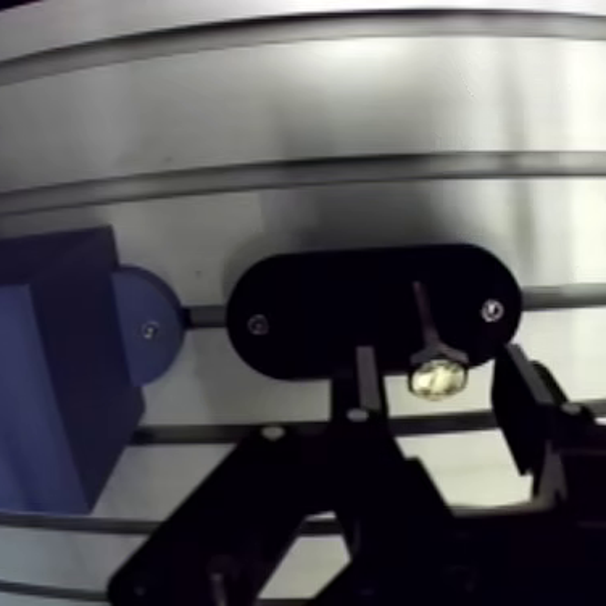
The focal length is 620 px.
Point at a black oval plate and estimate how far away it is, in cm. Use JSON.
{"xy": [310, 307], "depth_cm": 21.2}
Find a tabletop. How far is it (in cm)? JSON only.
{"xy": [456, 115], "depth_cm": 19.8}
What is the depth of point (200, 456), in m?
0.246
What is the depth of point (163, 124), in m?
0.200
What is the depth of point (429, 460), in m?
0.244
